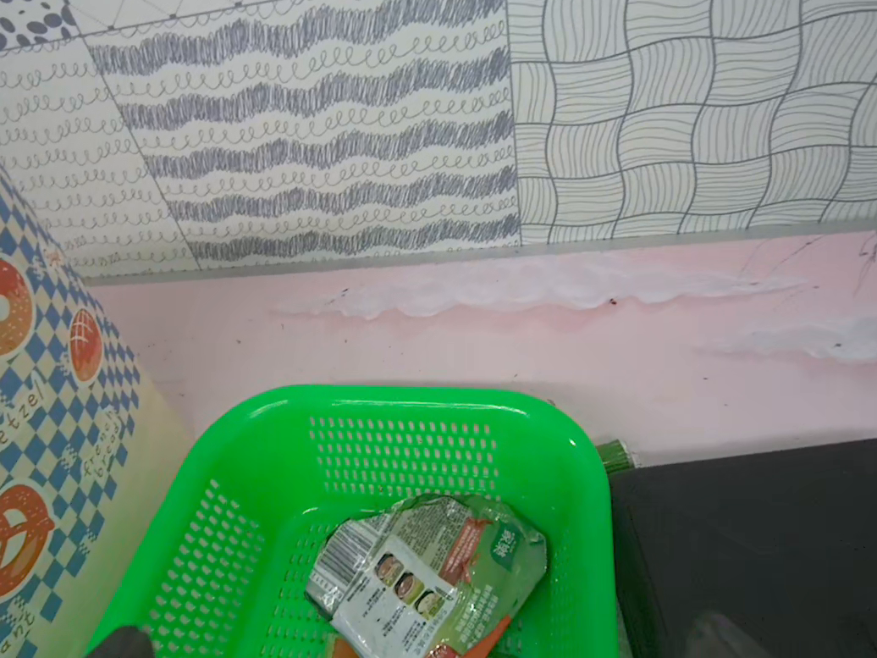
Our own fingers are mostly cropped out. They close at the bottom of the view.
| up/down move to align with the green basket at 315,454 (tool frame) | 17.7 centimetres down |
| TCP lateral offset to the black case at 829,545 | 21.8 centimetres right |
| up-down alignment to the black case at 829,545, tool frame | 14.2 centimetres down |
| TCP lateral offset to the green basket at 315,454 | 7.4 centimetres left |
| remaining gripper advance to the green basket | 27.0 centimetres |
